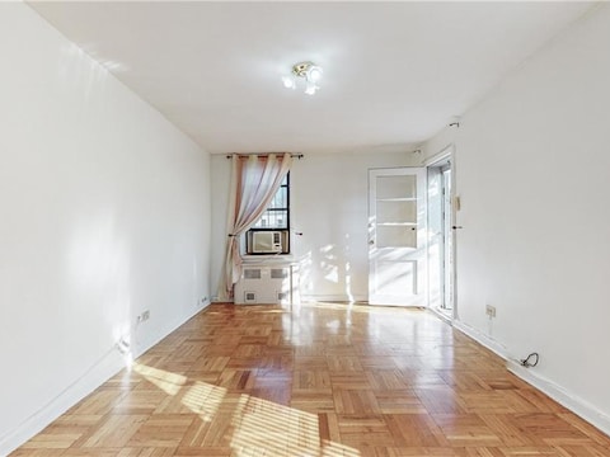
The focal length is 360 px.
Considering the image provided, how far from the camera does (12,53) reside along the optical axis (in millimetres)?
1739

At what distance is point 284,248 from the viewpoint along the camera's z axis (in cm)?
550

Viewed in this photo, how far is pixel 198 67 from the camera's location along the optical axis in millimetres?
2528

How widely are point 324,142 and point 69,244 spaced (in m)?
3.37

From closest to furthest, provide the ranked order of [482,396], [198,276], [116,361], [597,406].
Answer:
[597,406], [482,396], [116,361], [198,276]

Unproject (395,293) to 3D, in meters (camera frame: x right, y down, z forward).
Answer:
(1.26, 0.91, 4.98)

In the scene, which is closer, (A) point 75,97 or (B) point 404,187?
(A) point 75,97

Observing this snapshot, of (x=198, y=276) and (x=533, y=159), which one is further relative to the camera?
(x=198, y=276)

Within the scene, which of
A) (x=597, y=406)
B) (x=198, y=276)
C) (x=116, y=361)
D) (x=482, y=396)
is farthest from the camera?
(x=198, y=276)

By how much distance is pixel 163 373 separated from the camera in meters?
2.62

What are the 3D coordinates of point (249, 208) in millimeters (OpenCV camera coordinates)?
(-826, -294, 5314)

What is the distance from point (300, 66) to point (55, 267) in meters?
1.99

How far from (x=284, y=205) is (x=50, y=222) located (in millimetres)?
3731

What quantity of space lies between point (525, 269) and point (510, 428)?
1144mm

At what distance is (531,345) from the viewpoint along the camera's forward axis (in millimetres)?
2486

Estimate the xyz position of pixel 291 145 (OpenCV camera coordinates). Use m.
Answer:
(-0.18, -1.14, 4.90)

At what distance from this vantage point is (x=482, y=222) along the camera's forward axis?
3.29 metres

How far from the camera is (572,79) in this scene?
2.08 metres

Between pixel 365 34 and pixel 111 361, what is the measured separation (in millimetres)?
2806

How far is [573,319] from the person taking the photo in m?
2.08

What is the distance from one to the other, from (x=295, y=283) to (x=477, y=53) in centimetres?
373

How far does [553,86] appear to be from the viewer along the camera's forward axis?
2240mm

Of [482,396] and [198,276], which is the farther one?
[198,276]
